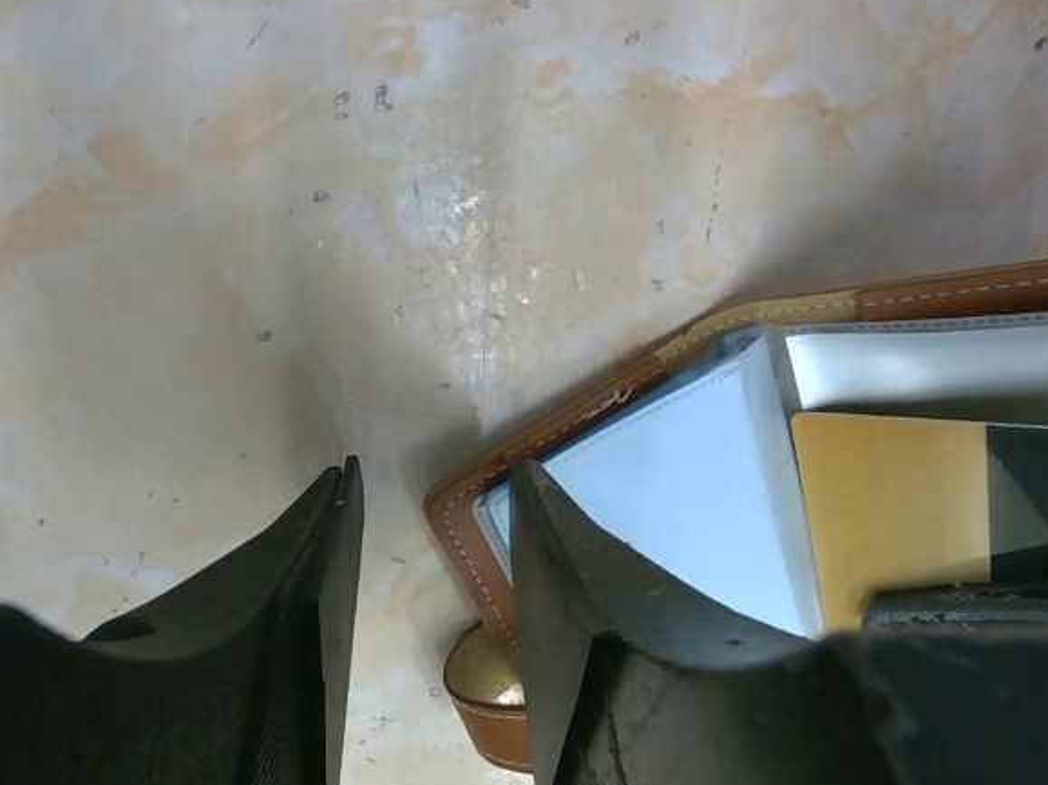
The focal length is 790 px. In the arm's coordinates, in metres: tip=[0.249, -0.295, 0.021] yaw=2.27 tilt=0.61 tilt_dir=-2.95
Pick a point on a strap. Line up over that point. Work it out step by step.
Strap: at (480, 680)
Where the gripper would land: (419, 461)
Offset right in the picture ~ 0.012 m
Offset up in the picture ~ -0.052 m
Picture right, in the arm's axes = (cos(yaw), sin(yaw)) = (cos(2.27), sin(2.27)) = (-0.644, 0.765)
Picture up, in the arm's axes = (-sin(yaw), cos(yaw)) = (-0.765, -0.644)
Move = offset right * picture right + offset up * picture up = 0.012 * (-0.644, 0.765) + (-0.052) * (-0.765, -0.644) = (0.032, 0.043) m
New position = tip + move = (0.249, -0.295) + (0.032, 0.043) = (0.281, -0.252) m
Distance to move = sqrt(0.032**2 + 0.043**2) = 0.054 m
Lined up before moving (within 0.02 m)? 0.054 >= 0.02, so no
